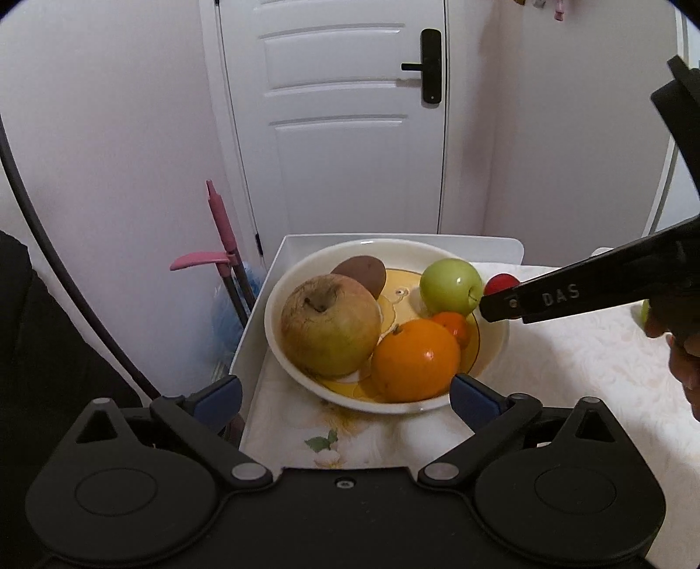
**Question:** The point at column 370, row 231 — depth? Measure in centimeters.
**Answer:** That's 130.7 cm.

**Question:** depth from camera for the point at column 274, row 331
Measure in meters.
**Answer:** The depth is 0.242 m.

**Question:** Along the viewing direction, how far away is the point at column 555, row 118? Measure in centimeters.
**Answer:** Depth: 57.8 cm.

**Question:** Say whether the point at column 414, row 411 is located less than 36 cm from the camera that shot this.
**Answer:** yes

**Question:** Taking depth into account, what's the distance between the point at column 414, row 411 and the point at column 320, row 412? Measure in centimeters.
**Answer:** It comes to 7.0 cm.

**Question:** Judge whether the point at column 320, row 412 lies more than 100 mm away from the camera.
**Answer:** yes

